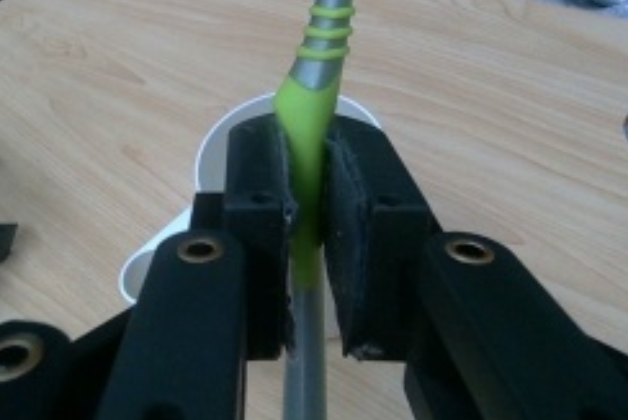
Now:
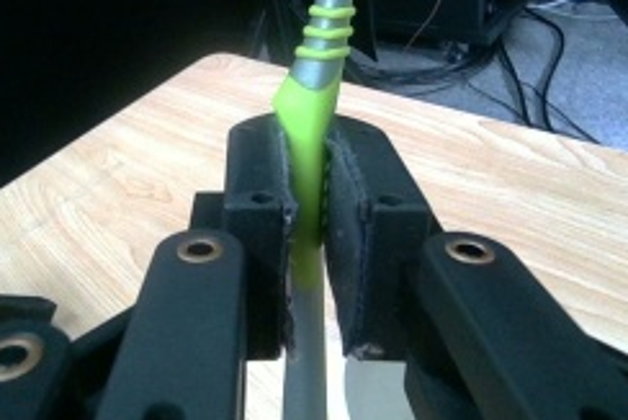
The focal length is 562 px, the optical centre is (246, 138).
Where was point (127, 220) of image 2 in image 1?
[46, 76]
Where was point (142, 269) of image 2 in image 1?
[61, 117]
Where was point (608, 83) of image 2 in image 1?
out of view
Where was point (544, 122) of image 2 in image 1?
out of view
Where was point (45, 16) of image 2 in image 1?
out of view
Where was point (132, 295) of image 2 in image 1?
[53, 139]
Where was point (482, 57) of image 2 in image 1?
out of view
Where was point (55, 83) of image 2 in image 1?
out of view
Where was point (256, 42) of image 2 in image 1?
out of view
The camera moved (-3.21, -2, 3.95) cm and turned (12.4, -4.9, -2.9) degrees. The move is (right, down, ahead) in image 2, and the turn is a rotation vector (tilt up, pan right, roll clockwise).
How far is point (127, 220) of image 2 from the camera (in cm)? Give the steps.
Same point in image 1: (46, 76)
Lens distortion: small
Corrected for the turn = (46, 76) rotated by (-12.4, 4.9, 2.9) degrees = (99, 190)
Shift in y = 190 - 220 = -30 px
Pixels from centre = 190 - 138 = 52 px
Depth = (focal length * move down - pixels from centre * move ahead) / shift = (562 * (-2) - 52 * 3.95) / (-30) = (-1124 - 205.4) / (-30) = -1329.4 / (-30) = 44.3 cm
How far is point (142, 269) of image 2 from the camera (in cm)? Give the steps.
Same point in image 1: (61, 117)
Lens distortion: small
Corrected for the turn = (61, 117) rotated by (-12.4, 4.9, 2.9) degrees = (109, 231)
Shift in y = 231 - 269 = -38 px
Pixels from centre = 231 - 138 = 93 px
Depth = (focal length * move down - pixels from centre * move ahead) / shift = (562 * (-2) - 93 * 3.95) / (-38) = (-1124 - 367.35) / (-38) = -1491.35 / (-38) = 39.2 cm
